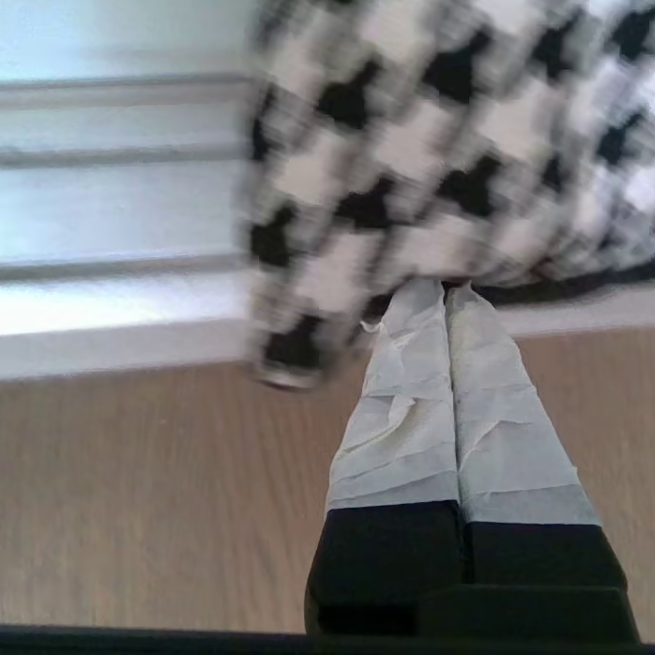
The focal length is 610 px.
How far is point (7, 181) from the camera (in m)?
0.213
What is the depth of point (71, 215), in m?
0.215
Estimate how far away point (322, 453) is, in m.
0.285
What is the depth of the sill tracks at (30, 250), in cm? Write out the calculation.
Physical size: about 10.8 cm
Edges: (23, 89), (36, 374)
Size in the image = sqrt((36 - 23)^2 + (374 - 89)^2) = 285 px
Depth = focal length * physical size / size in the image = 610 * 10.8 / 285 = 23.1 cm
